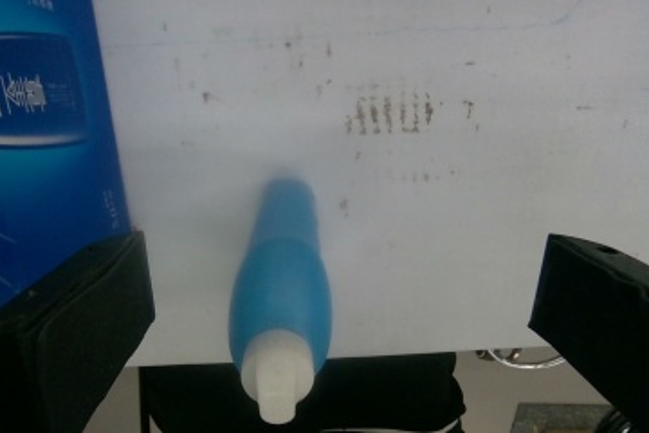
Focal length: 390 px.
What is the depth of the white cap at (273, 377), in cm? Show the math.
Actual size: about 3.2 cm
Edges: (242, 377), (312, 377)
Size in pixels = 312 - 242 = 70 px
Distance = focal length * actual size / size in pixels = 390 * 3.2 / 70 = 17.8 cm
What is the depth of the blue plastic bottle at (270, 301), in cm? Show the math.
Actual size: about 5.0 cm
Edges: (233, 301), (329, 301)
Size in pixels = 329 - 233 = 96 px
Distance = focal length * actual size / size in pixels = 390 * 5.0 / 96 = 20.3 cm
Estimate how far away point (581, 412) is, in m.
1.287
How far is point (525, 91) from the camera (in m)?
0.319
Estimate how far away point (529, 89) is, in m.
0.318
